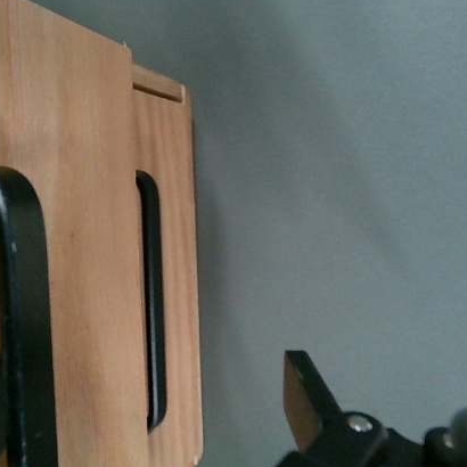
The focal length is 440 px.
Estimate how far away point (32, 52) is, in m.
0.187
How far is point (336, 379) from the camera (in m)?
0.352
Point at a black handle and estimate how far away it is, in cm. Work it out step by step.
Position in the image: (145, 183)
Edge pixels: (147, 173), (158, 424)
Size in pixels = sqrt((158 - 147)^2 + (424 - 173)^2) = 251 px
Physical size ≈ 16.7 cm
Depth = focal length * physical size / size in pixels = 440 * 16.7 / 251 = 29.3 cm
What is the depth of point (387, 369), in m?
0.333
